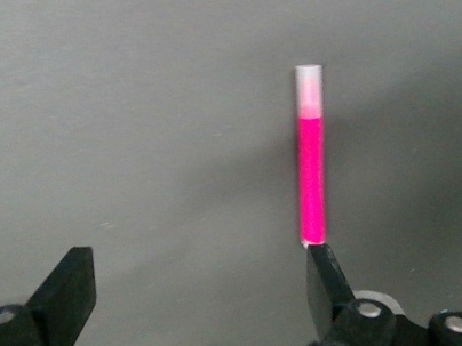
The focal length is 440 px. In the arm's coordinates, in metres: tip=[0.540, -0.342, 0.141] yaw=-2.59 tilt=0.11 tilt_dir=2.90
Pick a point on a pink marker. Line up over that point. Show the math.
Pink marker: pixel (309, 77)
Spot straight below the gripper: (198, 167)
Offset right in the picture ~ 0.077 m
Offset up in the picture ~ 0.062 m
Picture right, in the arm's axes = (cos(yaw), sin(yaw)) = (cos(-2.59), sin(-2.59)) = (-0.852, -0.524)
Picture up, in the arm's axes = (-sin(yaw), cos(yaw)) = (0.524, -0.852)
Move = offset right * picture right + offset up * picture up = 0.077 * (-0.852, -0.524) + 0.062 * (0.524, -0.852) = (-0.033, -0.093) m
Goal = tip + move = (0.540, -0.342) + (-0.033, -0.093) = (0.507, -0.435) m
Length of the move = sqrt((-0.033)**2 + (-0.093)**2) = 0.099 m
Lined up to begin with (within 0.02 m)? 0.099 >= 0.02, so no
